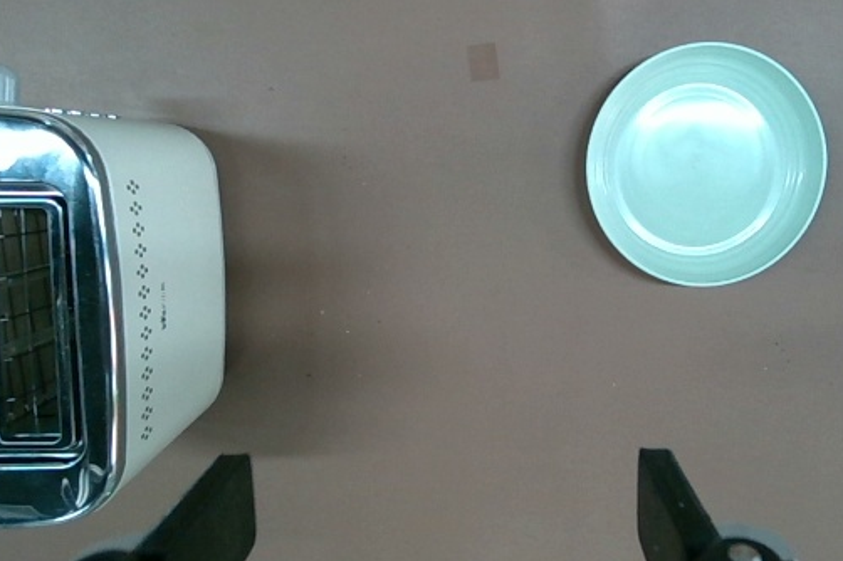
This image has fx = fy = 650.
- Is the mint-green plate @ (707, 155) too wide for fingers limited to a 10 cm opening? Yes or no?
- yes
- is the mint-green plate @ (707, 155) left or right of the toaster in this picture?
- right
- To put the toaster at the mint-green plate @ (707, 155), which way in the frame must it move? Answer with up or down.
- up
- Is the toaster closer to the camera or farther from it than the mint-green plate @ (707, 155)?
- closer
